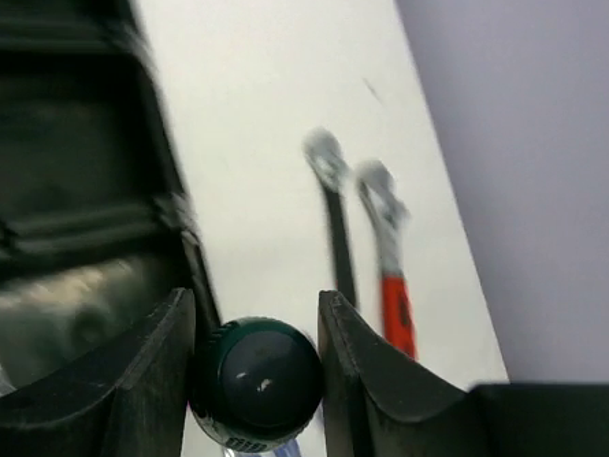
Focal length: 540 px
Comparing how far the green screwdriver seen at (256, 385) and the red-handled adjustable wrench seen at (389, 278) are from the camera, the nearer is the green screwdriver.
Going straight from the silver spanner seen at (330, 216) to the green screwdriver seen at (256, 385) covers 41 cm.
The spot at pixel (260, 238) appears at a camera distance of 47 cm.
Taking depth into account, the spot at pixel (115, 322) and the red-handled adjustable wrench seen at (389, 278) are 29 cm apart.
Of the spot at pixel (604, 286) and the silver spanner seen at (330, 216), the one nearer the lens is the silver spanner seen at (330, 216).
